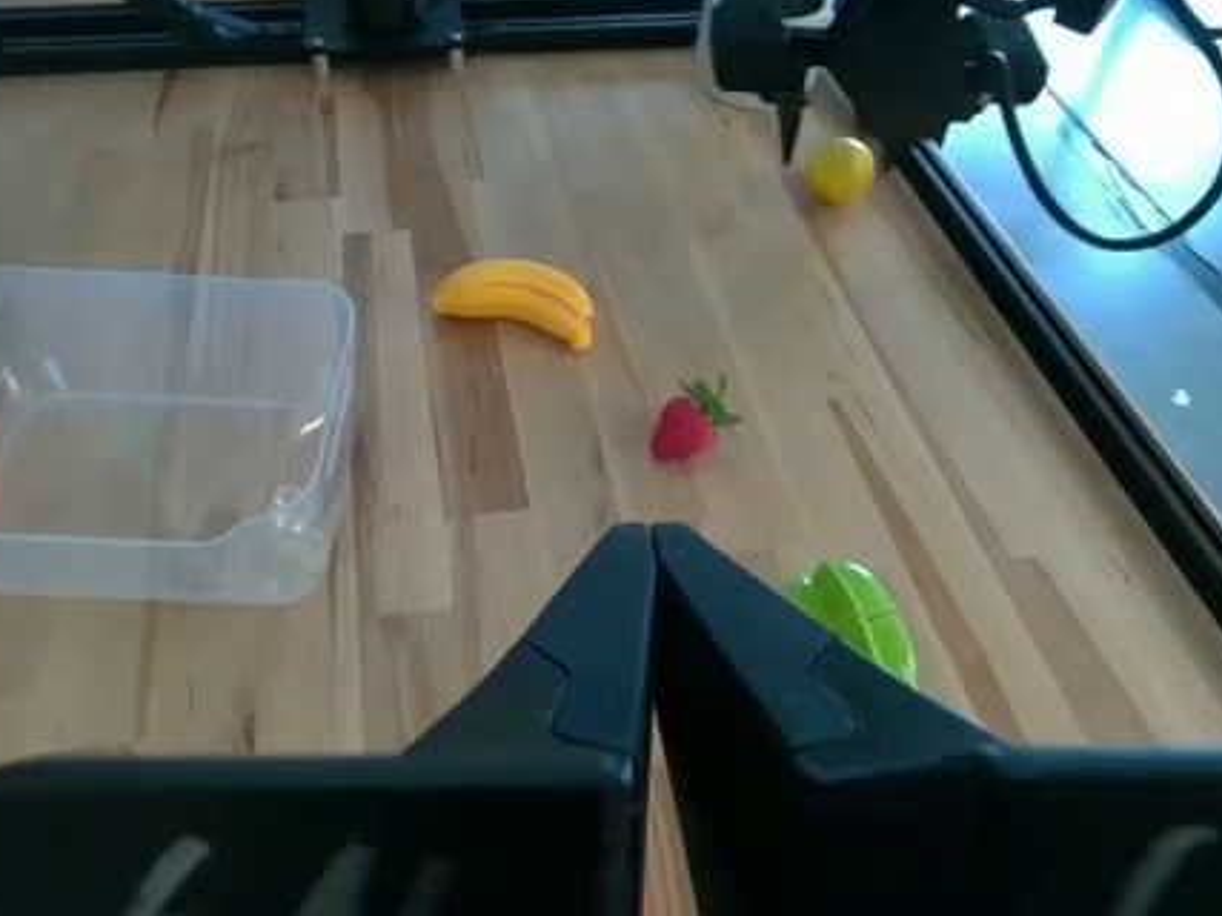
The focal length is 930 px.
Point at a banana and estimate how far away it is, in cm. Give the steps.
Pixel: (505, 287)
Opposite edges: (446, 276), (590, 315)
Size in the image = sqrt((590 - 446)^2 + (315 - 276)^2) = 149 px
True size: about 8.7 cm
Depth = focal length * true size / size in the image = 930 * 8.7 / 149 = 54.3 cm
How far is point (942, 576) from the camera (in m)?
0.460
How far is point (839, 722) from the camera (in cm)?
6.2
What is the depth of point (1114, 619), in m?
0.450
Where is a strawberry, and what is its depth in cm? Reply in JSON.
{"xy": [688, 425], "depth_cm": 48.5}
